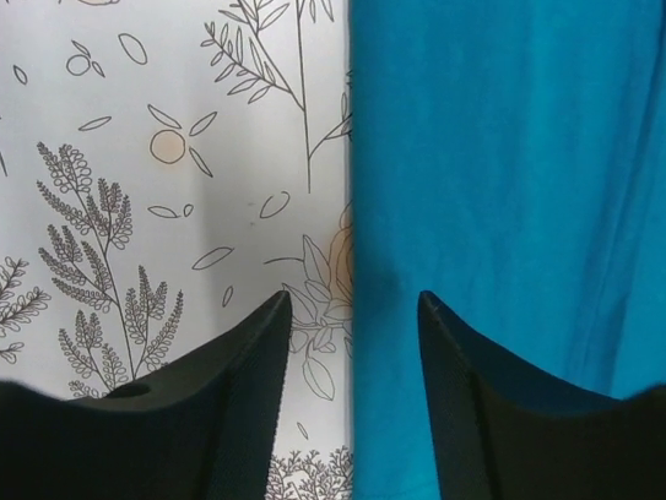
[request] Which of the spot at column 648, row 356 and the spot at column 253, row 148 is the camera farther from?
a) the spot at column 648, row 356
b) the spot at column 253, row 148
[reply] a) the spot at column 648, row 356
[request] What is the depth value of the spot at column 377, row 416?
a) 108mm
b) 177mm
[reply] b) 177mm
[request] How far do you reckon the spot at column 377, row 416 is from the spot at column 637, row 288?
a) 111mm
b) 171mm
c) 263mm
d) 404mm
[reply] a) 111mm
[request] Work out which of the spot at column 115, row 343 and the spot at column 492, row 405 is closer to the camera.
a) the spot at column 115, row 343
b) the spot at column 492, row 405
[reply] b) the spot at column 492, row 405
[request] Range to the spot at column 637, row 288?
a) 726mm
b) 456mm
c) 180mm
d) 287mm
[reply] c) 180mm
[request] Tell me how far into the scene the spot at column 331, row 185 sits, measured from the camera.
a) 146mm
b) 223mm
c) 339mm
[reply] a) 146mm
